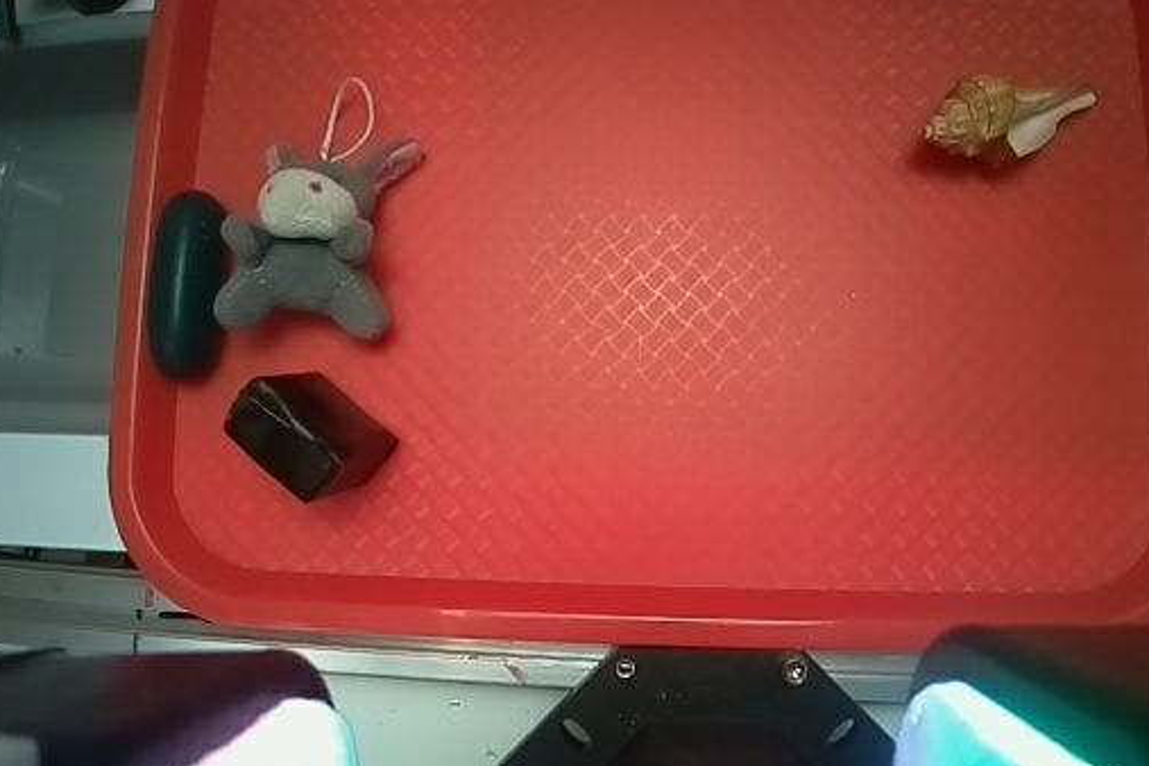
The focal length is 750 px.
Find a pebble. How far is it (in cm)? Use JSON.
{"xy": [189, 284], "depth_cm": 27.1}
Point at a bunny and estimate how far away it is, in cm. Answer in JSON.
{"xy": [311, 236], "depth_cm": 25.3}
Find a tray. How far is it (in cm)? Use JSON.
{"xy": [681, 556], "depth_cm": 27.3}
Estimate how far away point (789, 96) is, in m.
0.282
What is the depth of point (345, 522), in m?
0.279
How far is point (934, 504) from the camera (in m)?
0.271
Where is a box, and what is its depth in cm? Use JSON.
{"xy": [311, 433], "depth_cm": 23.3}
